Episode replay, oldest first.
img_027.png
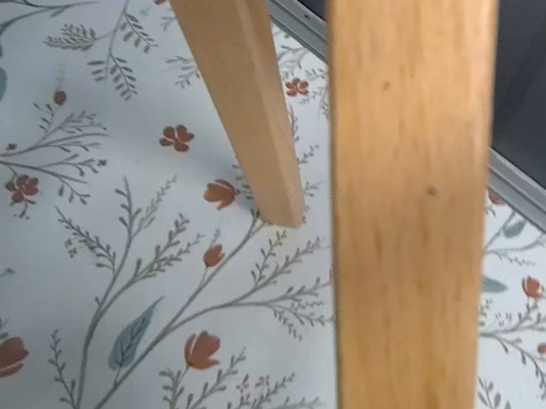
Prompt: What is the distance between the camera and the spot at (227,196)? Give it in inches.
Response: 11.2 inches

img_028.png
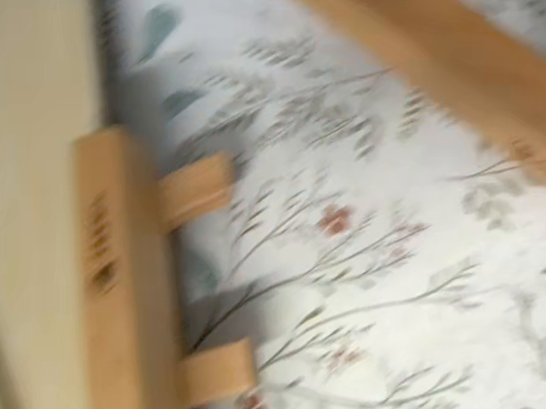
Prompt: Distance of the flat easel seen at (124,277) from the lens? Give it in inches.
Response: 8.6 inches

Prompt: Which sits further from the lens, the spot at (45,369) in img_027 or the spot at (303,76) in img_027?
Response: the spot at (303,76) in img_027

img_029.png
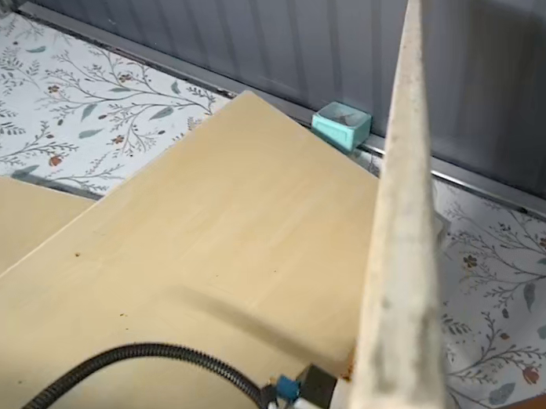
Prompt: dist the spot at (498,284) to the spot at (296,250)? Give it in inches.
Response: 8.7 inches

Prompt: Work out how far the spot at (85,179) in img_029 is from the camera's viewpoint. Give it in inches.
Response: 28.3 inches

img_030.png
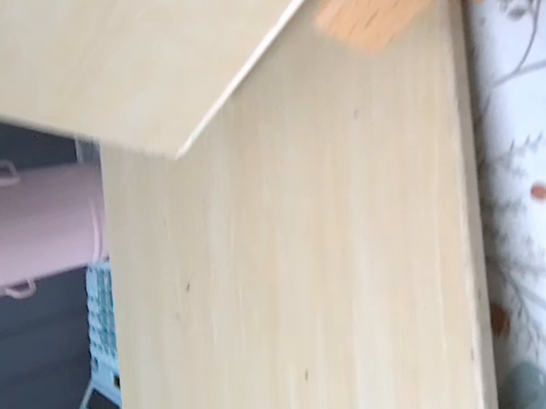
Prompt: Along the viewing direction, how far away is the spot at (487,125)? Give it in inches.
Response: 6.3 inches

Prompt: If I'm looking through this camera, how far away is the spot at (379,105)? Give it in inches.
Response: 6.9 inches

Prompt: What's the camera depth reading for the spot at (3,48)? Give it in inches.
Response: 7.2 inches

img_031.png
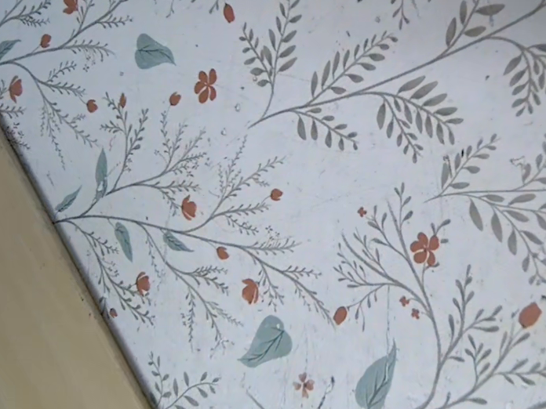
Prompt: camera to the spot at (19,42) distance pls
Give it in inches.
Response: 15.6 inches

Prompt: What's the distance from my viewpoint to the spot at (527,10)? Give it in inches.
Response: 7.0 inches

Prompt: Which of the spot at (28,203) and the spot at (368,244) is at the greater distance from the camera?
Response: the spot at (28,203)

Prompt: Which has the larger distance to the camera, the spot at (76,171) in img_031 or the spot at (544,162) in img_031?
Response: the spot at (76,171) in img_031

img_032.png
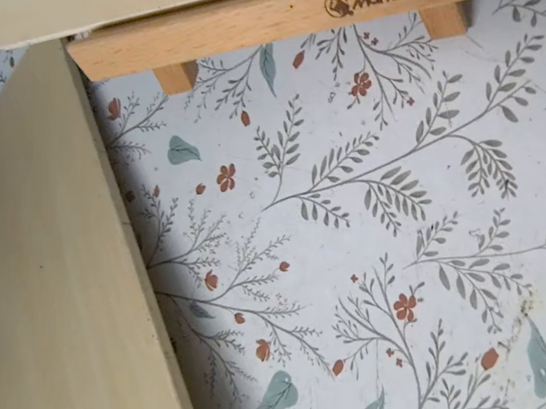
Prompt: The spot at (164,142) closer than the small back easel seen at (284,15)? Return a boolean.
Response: false

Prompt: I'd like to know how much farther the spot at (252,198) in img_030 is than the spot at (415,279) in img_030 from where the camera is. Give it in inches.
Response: 3.1 inches

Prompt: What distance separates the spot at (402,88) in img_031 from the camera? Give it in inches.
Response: 8.4 inches

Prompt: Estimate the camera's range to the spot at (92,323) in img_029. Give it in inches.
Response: 20.5 inches

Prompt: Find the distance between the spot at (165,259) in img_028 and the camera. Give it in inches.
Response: 9.7 inches

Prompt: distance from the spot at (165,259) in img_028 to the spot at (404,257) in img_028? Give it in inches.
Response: 4.1 inches

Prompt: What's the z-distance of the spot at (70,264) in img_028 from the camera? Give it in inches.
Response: 9.5 inches

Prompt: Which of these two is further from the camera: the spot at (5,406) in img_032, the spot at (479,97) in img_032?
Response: the spot at (5,406) in img_032

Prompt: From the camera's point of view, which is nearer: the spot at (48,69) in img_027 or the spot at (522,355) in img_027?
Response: the spot at (522,355) in img_027

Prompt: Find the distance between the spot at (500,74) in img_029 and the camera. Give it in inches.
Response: 19.8 inches

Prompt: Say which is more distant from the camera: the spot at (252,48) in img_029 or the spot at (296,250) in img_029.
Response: the spot at (252,48) in img_029

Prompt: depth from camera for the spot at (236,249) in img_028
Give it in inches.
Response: 10.7 inches

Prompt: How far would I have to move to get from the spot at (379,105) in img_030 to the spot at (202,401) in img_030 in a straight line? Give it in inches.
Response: 8.0 inches

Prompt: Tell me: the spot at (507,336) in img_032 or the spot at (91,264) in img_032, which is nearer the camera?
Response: the spot at (507,336) in img_032

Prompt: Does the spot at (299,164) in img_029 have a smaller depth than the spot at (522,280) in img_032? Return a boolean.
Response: false

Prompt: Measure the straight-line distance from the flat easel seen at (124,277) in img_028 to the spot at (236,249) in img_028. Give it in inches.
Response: 2.5 inches

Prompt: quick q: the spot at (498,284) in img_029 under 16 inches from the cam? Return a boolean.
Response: false

